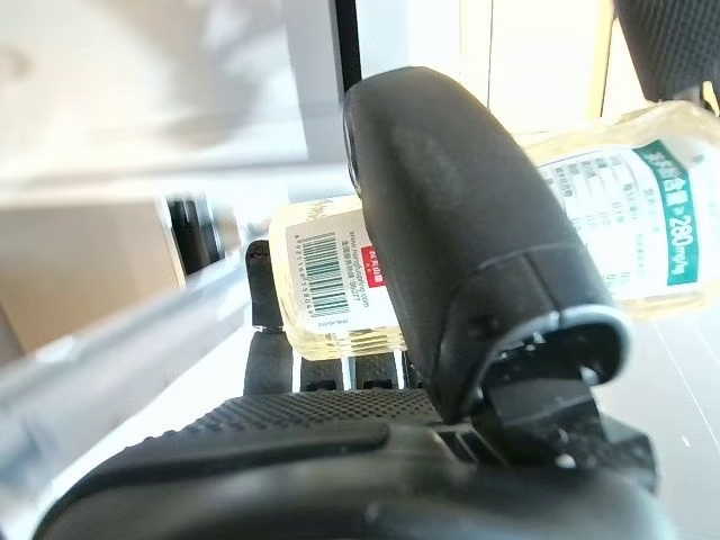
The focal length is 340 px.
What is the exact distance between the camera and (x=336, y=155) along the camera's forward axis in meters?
0.326

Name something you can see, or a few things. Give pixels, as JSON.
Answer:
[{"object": "bottle", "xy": [334, 284]}]
